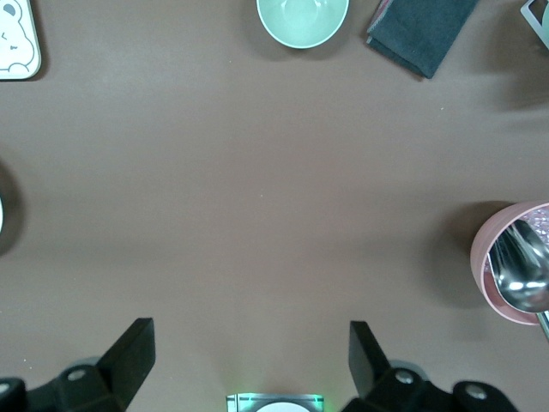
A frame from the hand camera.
**Question:** Tell me the distance between the camera and the spot at pixel <435, 68>.
1. 25.1 cm
2. 48.3 cm
**Answer:** 2.

**Question:** What's the depth of the spot at pixel <60, 118> in this frame?
1. 52.2 cm
2. 31.7 cm
**Answer:** 1.

**Question:** Of the spot at pixel <19, 207> and the spot at pixel <282, 14>, which is a longer way from the camera?
1. the spot at pixel <19, 207>
2. the spot at pixel <282, 14>
**Answer:** 1.

**Question:** What depth would a depth sensor at the camera report for the spot at pixel <506, 118>?
1. 101.7 cm
2. 202.6 cm
3. 25.6 cm
4. 51.0 cm
**Answer:** 4.

